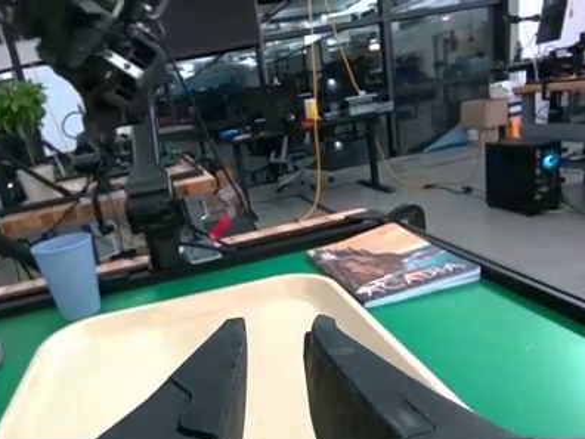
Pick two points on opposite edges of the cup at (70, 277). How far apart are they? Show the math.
Real size ≈ 6.7 cm
Edges: (47, 285), (95, 269)
Size in pixels = √((95 - 47)² + (285 - 269)²) = 51 px
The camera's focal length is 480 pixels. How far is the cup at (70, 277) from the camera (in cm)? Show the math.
Depth = focal length × real size / size in pixels = 480 × 6.7 / 51 = 63.1 cm
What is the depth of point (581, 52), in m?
3.37
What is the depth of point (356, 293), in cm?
57.6
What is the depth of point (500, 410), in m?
0.35
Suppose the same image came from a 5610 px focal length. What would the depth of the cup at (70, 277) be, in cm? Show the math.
Depth = focal length × real size / size in pixels = 5610 × 6.7 / 51 = 737.0 cm
